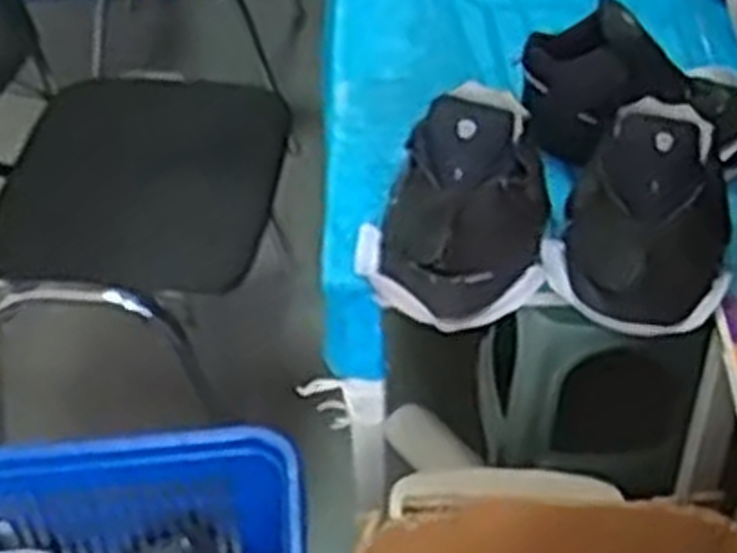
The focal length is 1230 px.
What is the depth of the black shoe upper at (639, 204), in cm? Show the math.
Edges: (646, 99), (645, 338)
Physical size ≈ 25.6 cm
Apparent size = √((646 - 645)² + (338 - 99)²) = 239 px
Depth = focal length × physical size / apparent size = 1230 × 25.6 / 239 = 131.7 cm
